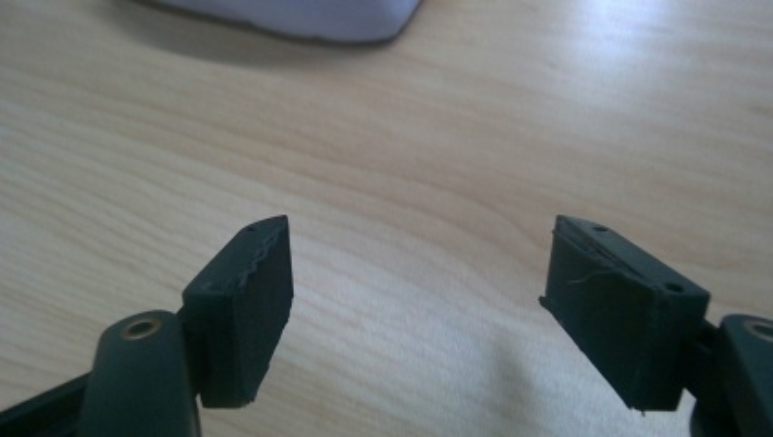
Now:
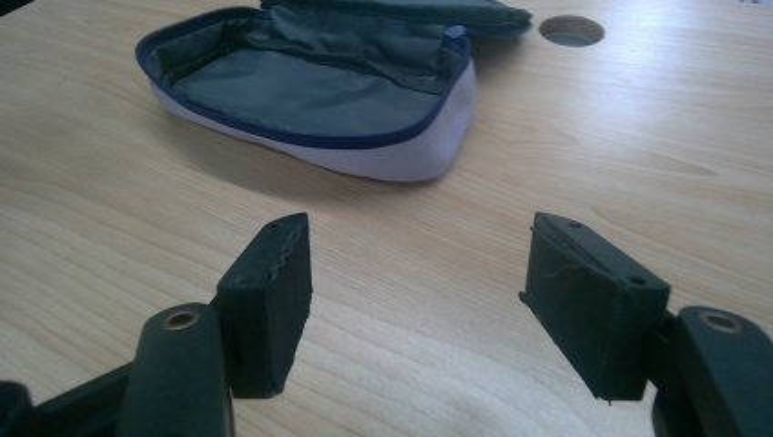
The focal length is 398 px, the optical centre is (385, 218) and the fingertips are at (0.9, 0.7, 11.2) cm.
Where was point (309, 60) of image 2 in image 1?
out of view
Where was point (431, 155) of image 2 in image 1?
[381, 6]
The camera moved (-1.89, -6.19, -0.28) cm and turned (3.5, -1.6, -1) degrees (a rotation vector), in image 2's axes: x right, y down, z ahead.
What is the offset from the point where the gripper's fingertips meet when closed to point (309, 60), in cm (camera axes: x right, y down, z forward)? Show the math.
In image 1: out of view, so can't triangulate
Estimated depth ≈ 30.2 cm
Right of the camera = (x − centre x) × depth / focal length = (309 − 385) × 30.2 / 398 = -5.8 cm
Down from the camera = (y − centre y) × depth / focal length = (60 − 218) × 30.2 / 398 = -12.0 cm
Offset = (right, down, depth) − fingertips = (-5.8, -12.0, 30.2) − (0.9, 0.7, 11.2) = (-6.7, -12.7, 19.0) cm
Between the fingers? no
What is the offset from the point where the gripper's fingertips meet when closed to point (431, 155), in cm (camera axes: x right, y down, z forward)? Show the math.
In image 1: (381, 6)
Lens distortion: small
Corrected for the turn = (381, 6) rotated by (-3.5, 1.6, 1) degrees = (395, 36)
Disparity in y = 36 − 155 = -119 px
Pixels from centre = 36 − 218 = -182 px
Depth = (focal length × move down − pixels from centre × move ahead) / disparity = (398 × (-6.19) − (-182) × (-0.28)) / (-119) = (-2463.62 − 50.96) / (-119) = -2514.58 / (-119) = 21.1 cm
Right of the camera = (x − centre x) × depth / focal length = (431 − 385) × 21.1 / 398 = 2.4 cm
Down from the camera = (y − centre y) × depth / focal length = (155 − 218) × 21.1 / 398 = -3.3 cm
Offset = (right, down, depth) − fingertips = (2.4, -3.3, 21.1) − (0.9, 0.7, 11.2) = (1.5, -4.0, 9.9) cm
Between the fingers? no
